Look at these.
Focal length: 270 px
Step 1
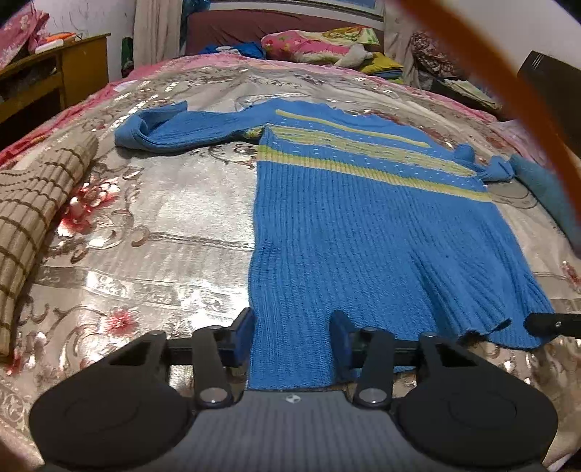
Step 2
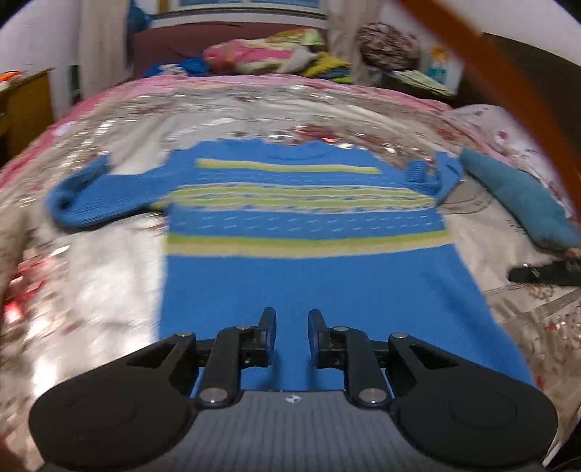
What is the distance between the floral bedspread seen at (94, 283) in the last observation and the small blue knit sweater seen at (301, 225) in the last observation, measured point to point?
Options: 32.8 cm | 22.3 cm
22.3 cm
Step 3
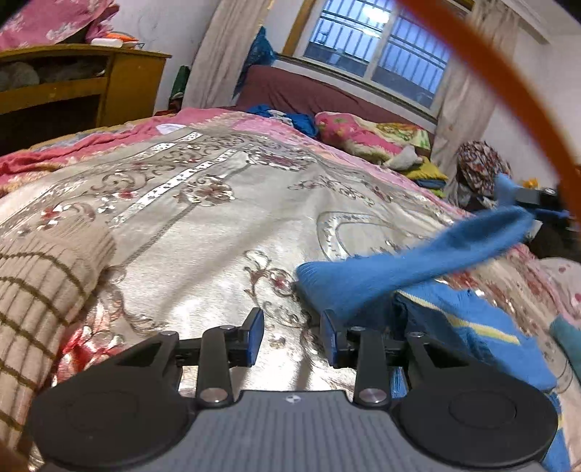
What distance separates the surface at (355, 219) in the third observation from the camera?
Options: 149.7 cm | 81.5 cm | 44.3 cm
44.3 cm
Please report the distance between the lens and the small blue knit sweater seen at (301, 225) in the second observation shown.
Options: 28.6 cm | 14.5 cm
28.6 cm
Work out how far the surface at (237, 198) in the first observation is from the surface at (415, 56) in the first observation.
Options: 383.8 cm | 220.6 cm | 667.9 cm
220.6 cm
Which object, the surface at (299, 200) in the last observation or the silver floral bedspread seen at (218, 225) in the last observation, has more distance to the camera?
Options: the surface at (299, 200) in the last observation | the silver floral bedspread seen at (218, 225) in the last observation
the surface at (299, 200) in the last observation
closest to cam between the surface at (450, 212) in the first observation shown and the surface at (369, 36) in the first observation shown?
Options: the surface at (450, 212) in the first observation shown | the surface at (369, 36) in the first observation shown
the surface at (450, 212) in the first observation shown
